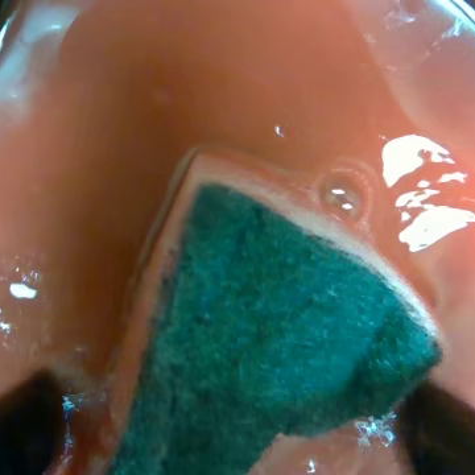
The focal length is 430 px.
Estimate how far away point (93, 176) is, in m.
0.08
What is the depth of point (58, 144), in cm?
7.9
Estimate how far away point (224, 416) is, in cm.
7.7
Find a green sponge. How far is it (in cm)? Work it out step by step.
Pixel: (290, 350)
Opposite edges: (155, 325), (386, 412)
Span in the image = sqrt((386 - 155)**2 + (412 - 325)**2) = 247 px
Real span ~ 4.7 cm
Distance = focal length * real span / span in the image = 430 * 4.7 / 247 = 8.2 cm
